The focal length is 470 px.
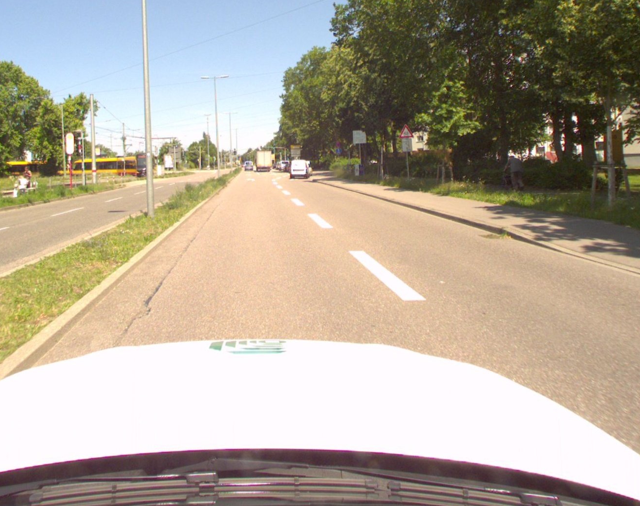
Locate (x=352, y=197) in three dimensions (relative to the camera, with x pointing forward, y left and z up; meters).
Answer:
(20.74, -1.28, 2.36)

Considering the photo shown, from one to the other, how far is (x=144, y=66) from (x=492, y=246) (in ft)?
28.9

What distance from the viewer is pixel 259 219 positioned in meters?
13.1

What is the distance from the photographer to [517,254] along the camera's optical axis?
868 centimetres

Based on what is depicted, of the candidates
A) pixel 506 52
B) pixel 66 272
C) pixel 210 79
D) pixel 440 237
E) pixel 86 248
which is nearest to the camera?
pixel 66 272

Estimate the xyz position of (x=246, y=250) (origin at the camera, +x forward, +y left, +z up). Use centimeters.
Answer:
(837, 133, 4)

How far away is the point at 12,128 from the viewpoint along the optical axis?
61460 mm

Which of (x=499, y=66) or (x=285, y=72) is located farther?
(x=285, y=72)

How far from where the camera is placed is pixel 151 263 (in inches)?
279

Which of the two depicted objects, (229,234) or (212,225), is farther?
(212,225)

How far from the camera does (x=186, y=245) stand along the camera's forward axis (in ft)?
29.1

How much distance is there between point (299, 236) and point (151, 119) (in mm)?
5025

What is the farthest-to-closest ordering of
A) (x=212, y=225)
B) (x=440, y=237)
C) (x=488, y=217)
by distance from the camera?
(x=488, y=217) > (x=212, y=225) > (x=440, y=237)

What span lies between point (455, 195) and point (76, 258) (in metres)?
15.2

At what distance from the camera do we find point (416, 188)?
2342cm

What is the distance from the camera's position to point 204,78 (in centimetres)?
3624

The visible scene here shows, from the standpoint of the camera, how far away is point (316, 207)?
54.6 ft

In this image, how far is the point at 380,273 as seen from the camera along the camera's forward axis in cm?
696

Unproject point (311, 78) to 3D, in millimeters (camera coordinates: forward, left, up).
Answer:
(69334, 1347, 25815)

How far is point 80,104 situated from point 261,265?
237 feet

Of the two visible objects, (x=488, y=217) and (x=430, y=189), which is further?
(x=430, y=189)

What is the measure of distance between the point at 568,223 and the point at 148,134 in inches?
388

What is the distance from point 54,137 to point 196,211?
205ft
